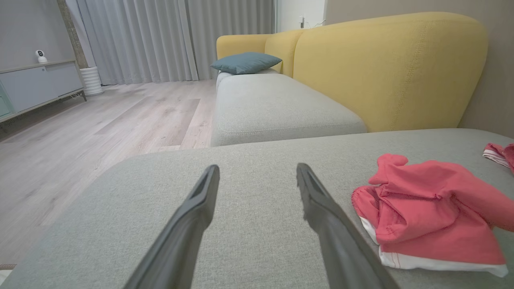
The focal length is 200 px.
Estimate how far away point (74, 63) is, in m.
2.24
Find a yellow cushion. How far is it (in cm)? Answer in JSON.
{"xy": [395, 65], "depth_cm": 60.6}
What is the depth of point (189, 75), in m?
3.46
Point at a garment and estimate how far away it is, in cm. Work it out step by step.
Pixel: (431, 210)
Endpoints: (424, 268), (440, 161)
Span in the image = sqrt((440 - 424)^2 + (268 - 161)^2) = 108 px
Real span: about 11.4 cm
Depth = focal length * real span / span in the image = 200 * 11.4 / 108 = 21.1 cm
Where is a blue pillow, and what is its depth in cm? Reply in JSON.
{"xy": [249, 62], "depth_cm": 162.0}
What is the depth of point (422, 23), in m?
0.54
